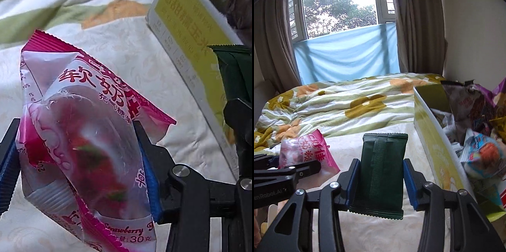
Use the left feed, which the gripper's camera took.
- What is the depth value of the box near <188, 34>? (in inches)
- 11.7 inches
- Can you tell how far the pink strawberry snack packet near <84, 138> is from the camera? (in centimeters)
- 9.3 centimeters
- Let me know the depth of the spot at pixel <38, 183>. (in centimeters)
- 9.8 centimeters
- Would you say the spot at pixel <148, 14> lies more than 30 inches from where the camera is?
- No
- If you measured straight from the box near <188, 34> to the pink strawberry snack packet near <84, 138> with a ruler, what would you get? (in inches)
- 10.3 inches
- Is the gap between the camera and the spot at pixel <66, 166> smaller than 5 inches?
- Yes
